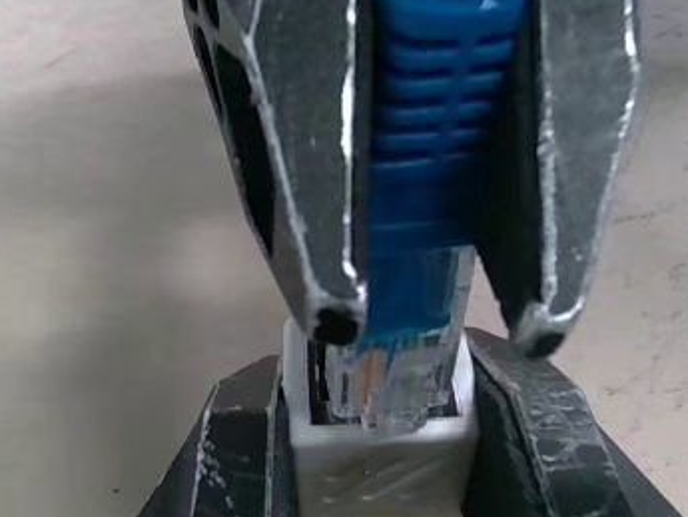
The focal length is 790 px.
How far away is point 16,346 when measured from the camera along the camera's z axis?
12.1 centimetres

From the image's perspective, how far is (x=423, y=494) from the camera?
0.085 metres

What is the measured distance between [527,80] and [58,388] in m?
0.085

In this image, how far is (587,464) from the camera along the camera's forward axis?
0.226 feet

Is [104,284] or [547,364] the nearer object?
[547,364]

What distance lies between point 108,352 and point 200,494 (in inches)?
2.34

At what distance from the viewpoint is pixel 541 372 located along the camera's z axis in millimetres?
83

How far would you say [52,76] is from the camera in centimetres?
18.3

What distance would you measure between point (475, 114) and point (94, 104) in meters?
0.130

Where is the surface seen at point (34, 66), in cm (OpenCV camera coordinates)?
(-7.3, -4.5, 18.6)

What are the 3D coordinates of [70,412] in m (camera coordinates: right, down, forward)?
(-0.040, 0.022, 0.112)

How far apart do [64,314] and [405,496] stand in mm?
69

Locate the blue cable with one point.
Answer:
(429, 108)

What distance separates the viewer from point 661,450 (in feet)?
0.360

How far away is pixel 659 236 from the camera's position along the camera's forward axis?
0.143m

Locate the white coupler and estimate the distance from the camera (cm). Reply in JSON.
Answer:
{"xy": [377, 498], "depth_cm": 8.5}

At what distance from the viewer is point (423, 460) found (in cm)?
8.1

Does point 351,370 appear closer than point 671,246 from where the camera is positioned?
Yes

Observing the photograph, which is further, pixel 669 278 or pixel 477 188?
pixel 669 278
